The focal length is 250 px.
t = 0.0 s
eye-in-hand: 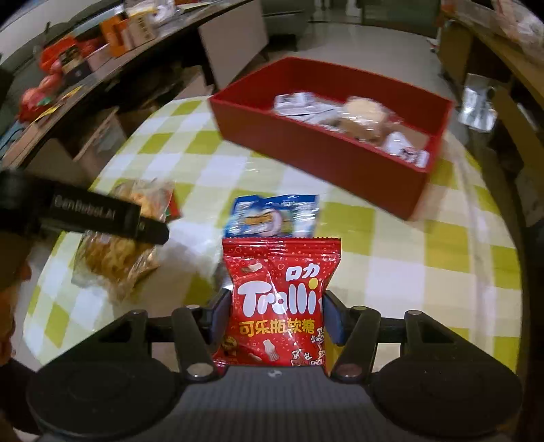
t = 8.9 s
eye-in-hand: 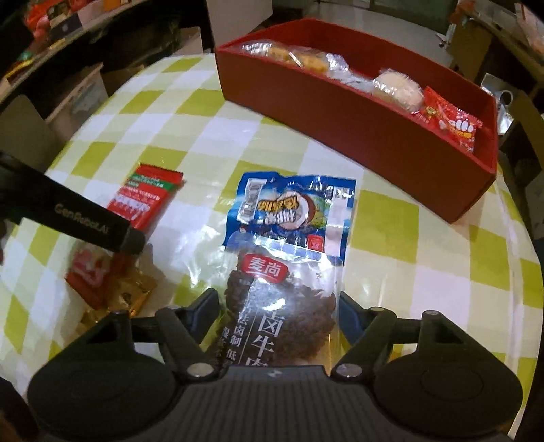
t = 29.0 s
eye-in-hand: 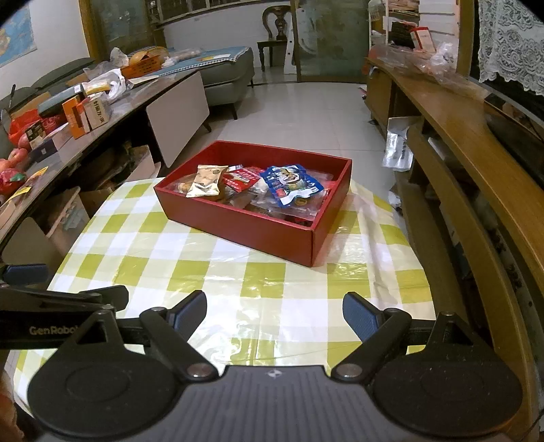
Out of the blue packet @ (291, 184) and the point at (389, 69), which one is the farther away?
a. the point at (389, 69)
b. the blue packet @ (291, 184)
a.
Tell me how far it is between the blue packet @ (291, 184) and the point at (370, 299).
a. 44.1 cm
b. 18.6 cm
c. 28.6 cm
b.
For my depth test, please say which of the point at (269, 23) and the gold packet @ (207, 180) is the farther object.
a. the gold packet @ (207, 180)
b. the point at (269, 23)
b.
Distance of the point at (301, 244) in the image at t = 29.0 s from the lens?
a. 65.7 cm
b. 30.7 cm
b.
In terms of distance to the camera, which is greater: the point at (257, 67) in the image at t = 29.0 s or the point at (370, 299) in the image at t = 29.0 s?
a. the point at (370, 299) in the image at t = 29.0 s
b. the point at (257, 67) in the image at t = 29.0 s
b.
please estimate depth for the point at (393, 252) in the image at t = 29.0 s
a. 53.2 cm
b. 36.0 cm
b.
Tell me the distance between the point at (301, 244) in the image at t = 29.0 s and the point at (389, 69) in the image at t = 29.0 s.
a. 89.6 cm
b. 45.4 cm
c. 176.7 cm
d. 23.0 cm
a.
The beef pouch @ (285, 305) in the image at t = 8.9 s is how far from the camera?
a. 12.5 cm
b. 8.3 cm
a.
